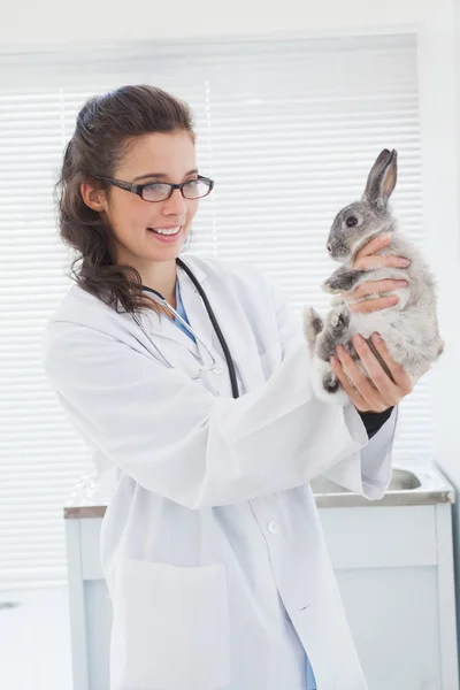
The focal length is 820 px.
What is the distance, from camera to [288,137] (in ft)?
10.1

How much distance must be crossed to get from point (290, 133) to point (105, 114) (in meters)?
1.68

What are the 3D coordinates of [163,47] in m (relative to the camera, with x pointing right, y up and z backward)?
(-0.24, 1.10, -3.04)

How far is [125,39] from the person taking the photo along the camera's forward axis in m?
2.79

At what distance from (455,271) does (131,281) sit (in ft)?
4.23

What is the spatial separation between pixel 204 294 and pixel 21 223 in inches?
66.9

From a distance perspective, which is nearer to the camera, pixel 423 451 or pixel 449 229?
pixel 449 229

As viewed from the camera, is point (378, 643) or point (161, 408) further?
point (378, 643)

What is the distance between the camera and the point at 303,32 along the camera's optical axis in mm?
2848

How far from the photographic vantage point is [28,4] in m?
2.67

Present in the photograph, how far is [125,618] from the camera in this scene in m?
1.48

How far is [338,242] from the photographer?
1.14 metres

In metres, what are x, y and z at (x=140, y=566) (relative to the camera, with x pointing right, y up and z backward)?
(-0.16, -0.39, -1.46)

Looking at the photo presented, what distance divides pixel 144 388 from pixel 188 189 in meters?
0.38

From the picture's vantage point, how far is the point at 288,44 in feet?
9.96

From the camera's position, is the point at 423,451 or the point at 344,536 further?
the point at 423,451

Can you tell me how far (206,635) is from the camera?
1.44 metres

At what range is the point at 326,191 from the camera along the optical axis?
310 centimetres

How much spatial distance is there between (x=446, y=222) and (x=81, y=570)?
157 cm

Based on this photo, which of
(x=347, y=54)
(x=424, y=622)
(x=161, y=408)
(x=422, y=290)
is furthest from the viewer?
(x=347, y=54)

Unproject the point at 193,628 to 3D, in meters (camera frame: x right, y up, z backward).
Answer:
(-0.06, -0.50, -1.44)

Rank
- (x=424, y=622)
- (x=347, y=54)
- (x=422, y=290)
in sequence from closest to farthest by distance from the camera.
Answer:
(x=422, y=290), (x=424, y=622), (x=347, y=54)

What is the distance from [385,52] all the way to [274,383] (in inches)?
88.0
